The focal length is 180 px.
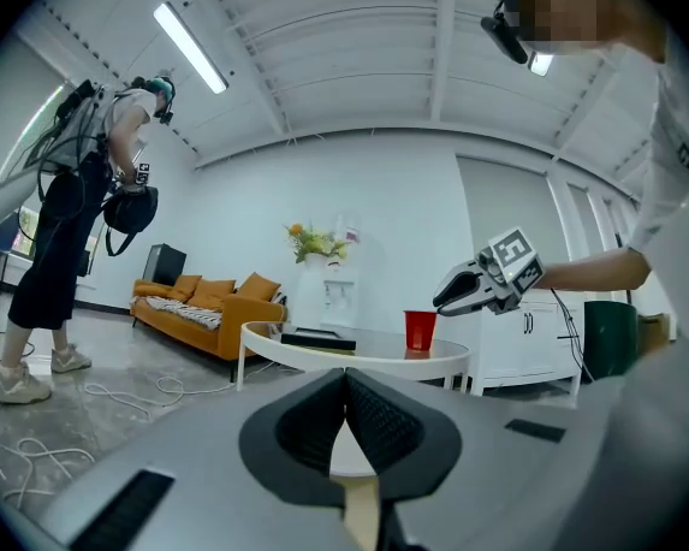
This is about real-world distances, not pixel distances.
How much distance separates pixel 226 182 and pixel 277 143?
94.4cm

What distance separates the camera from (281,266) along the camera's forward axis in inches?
68.19

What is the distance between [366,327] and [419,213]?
45.16 inches

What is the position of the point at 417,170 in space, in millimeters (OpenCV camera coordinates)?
(780, -1124, 1710)

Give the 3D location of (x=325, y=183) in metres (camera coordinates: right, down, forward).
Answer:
(-0.211, -1.019, 1.881)

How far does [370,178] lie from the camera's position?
178.5 cm

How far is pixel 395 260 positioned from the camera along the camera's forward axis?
1.536 m

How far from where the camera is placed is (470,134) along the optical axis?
171.5cm

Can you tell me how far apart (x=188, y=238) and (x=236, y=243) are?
1076 millimetres

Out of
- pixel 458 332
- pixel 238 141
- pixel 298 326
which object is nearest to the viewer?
pixel 298 326

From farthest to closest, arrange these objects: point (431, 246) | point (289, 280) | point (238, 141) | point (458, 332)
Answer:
point (238, 141), point (289, 280), point (431, 246), point (458, 332)

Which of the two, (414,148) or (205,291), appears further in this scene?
(414,148)

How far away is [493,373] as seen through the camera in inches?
31.00

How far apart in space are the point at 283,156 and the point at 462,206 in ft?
7.402

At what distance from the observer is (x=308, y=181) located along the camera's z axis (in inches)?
76.20

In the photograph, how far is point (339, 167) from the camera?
6.233ft

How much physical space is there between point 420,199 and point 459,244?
57.9cm

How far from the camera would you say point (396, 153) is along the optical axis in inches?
71.33

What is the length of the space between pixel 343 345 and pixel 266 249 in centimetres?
179.6

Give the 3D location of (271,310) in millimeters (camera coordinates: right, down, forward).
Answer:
(-568, 275, 1336)

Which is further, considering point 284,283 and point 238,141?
point 238,141

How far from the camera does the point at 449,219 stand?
1523 millimetres

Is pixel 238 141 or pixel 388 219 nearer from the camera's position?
pixel 388 219
